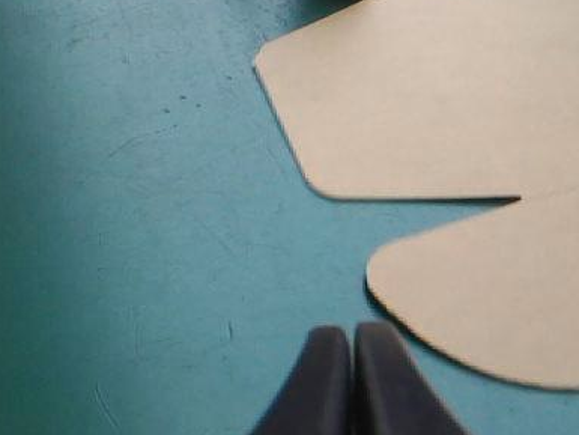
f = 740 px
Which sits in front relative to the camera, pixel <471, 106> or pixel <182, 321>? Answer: pixel <182, 321>
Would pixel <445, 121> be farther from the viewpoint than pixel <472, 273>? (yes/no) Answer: yes
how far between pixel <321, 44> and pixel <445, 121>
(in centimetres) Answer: about 9.4 cm
